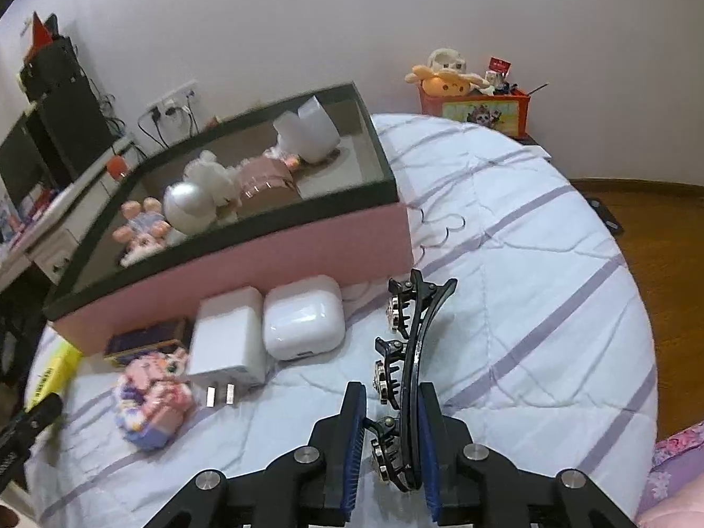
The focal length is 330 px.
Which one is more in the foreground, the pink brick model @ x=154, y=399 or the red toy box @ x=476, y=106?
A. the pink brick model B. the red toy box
A. the pink brick model
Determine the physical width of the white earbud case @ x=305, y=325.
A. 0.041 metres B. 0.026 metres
A. 0.041 metres
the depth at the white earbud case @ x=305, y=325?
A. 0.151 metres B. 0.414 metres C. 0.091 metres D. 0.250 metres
A. 0.151 metres
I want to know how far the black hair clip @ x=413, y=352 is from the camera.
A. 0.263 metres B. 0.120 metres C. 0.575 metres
B. 0.120 metres
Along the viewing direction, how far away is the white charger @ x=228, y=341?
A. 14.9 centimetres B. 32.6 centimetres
A. 14.9 centimetres
